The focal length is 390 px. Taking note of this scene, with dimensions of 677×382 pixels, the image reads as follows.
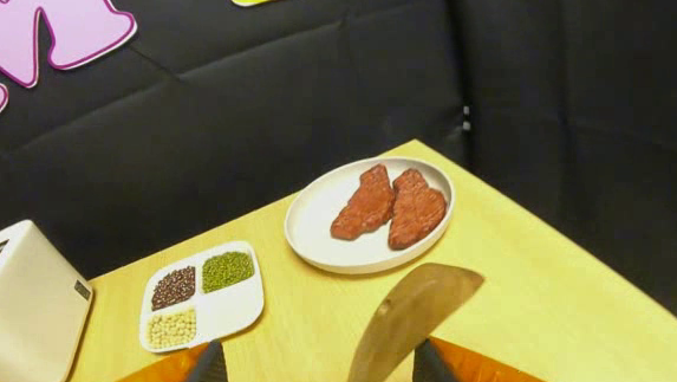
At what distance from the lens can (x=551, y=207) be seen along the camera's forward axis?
30.63 inches

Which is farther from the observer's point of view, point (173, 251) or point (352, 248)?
point (173, 251)

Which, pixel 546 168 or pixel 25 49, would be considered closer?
pixel 25 49

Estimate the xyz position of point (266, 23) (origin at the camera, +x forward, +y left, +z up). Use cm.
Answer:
(56.4, 11.5, 31.5)

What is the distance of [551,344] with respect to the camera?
24.2cm

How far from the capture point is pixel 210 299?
37.9cm

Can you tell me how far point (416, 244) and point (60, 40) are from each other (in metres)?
0.591

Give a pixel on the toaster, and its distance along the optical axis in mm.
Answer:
(17,321), 274 mm

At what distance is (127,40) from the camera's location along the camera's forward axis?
0.473m

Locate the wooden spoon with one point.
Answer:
[370,374]

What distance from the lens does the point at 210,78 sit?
55.9cm

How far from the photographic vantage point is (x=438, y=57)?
0.741m

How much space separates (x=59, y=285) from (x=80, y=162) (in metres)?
0.237

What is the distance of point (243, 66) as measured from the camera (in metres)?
0.575

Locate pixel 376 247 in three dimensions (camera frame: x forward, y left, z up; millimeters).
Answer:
(396, -40, -68)

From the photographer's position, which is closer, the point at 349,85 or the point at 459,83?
the point at 349,85

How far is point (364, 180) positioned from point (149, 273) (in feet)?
1.079

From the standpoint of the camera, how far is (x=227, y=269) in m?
0.422

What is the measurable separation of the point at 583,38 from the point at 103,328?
0.920m
